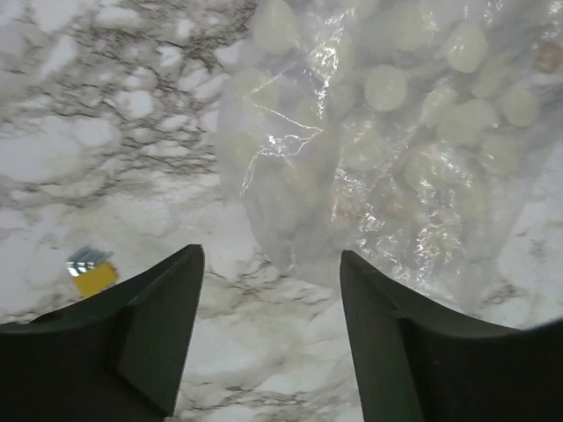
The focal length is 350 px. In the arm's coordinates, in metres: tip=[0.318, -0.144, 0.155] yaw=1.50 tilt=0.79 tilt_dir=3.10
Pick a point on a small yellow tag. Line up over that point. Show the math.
Small yellow tag: pixel (91, 275)
Spot straight below the gripper: (281, 223)
Gap right in the picture ~ -0.161 m
Gap up in the picture ~ -0.043 m
Picture right, in the arm's axes = (cos(yaw), sin(yaw)) = (cos(1.50), sin(1.50)) = (0.071, 0.997)
Picture up, in the arm's axes = (-sin(yaw), cos(yaw)) = (-0.997, 0.071)
Move = gap right * picture right + gap up * picture up = -0.161 * (0.071, 0.997) + (-0.043) * (-0.997, 0.071) = (0.031, -0.164) m
New position = tip + move = (0.318, -0.144) + (0.031, -0.164) = (0.349, -0.308) m
Length of the move = sqrt(0.031**2 + (-0.164)**2) = 0.167 m
Lined up before moving (within 0.02 m)? 0.167 >= 0.02, so no
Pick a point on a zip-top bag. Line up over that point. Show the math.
Zip-top bag: pixel (387, 132)
Spot straight below the gripper: (281, 223)
Gap right in the picture ~ 0.085 m
Gap up in the picture ~ 0.073 m
Picture right, in the arm's axes = (cos(yaw), sin(yaw)) = (cos(1.50), sin(1.50)) = (0.071, 0.997)
Picture up, in the arm's axes = (-sin(yaw), cos(yaw)) = (-0.997, 0.071)
Move = gap right * picture right + gap up * picture up = 0.085 * (0.071, 0.997) + 0.073 * (-0.997, 0.071) = (-0.067, 0.090) m
New position = tip + move = (0.318, -0.144) + (-0.067, 0.090) = (0.251, -0.054) m
Length of the move = sqrt((-0.067)**2 + 0.090**2) = 0.112 m
Lined up before moving (within 0.02 m)? 0.112 >= 0.02, so no
